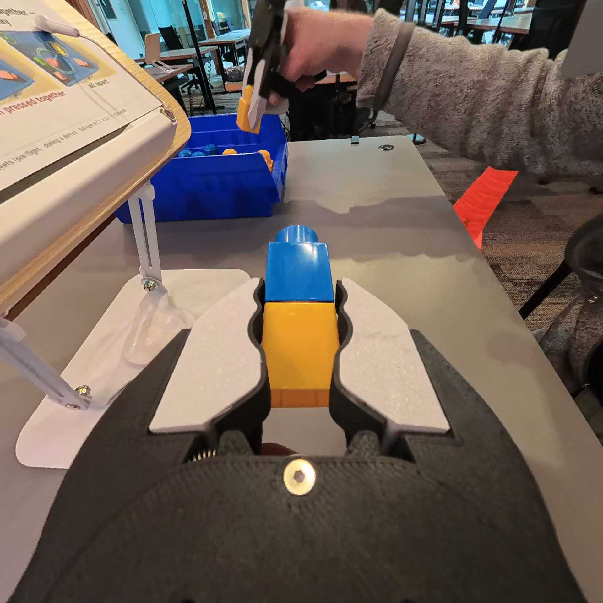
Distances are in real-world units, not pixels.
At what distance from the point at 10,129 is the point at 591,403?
0.491 m

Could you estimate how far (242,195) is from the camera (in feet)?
1.281

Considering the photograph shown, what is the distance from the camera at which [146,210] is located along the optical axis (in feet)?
0.752

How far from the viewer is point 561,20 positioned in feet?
5.360

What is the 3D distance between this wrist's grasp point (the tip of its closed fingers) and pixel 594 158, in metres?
0.419

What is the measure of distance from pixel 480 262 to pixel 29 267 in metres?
0.403

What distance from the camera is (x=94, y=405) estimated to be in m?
0.223

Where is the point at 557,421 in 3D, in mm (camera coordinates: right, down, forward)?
(199, 93, 197)

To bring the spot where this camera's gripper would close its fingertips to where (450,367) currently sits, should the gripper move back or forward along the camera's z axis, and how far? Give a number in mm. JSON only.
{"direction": "back", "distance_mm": 66}

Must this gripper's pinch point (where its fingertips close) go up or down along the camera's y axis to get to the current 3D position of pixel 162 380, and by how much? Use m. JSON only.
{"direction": "down", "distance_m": 0.033}

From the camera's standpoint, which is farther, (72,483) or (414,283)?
(414,283)

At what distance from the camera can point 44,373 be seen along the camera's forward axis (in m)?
0.162

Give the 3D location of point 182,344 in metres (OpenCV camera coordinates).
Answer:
(-0.040, 0.014, 0.085)

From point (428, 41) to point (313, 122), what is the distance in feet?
5.713

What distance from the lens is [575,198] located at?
72.44 inches

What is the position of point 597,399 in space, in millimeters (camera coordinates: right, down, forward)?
(288, 95, 246)

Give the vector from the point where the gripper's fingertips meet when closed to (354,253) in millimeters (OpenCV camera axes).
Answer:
(73, -55, 202)

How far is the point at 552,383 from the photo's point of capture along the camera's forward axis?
0.705 feet

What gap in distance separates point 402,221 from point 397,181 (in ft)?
0.443

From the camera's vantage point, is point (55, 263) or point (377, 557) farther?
point (55, 263)

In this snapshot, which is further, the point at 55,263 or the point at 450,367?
the point at 55,263

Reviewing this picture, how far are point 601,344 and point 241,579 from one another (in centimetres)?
38.2

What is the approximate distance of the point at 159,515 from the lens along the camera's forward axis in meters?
0.044

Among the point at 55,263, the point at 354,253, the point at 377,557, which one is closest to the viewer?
the point at 377,557

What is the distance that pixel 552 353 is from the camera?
0.318m

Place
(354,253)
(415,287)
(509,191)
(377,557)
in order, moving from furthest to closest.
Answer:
1. (509,191)
2. (354,253)
3. (415,287)
4. (377,557)

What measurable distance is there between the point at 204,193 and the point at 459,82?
14.81 inches
